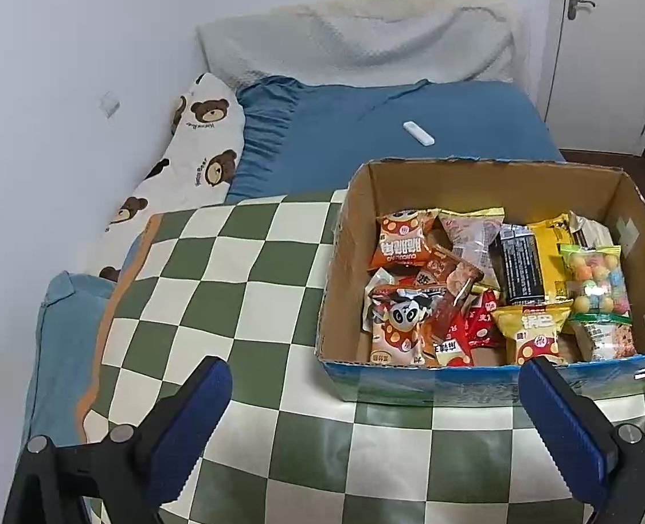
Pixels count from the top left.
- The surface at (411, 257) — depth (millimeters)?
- 394 mm
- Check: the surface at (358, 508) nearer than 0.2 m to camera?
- no
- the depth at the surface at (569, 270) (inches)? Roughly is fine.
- 13 in
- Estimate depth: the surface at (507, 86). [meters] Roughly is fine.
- 1.50 m
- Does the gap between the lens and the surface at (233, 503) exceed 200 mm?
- yes
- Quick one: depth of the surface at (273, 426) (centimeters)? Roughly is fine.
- 34 cm
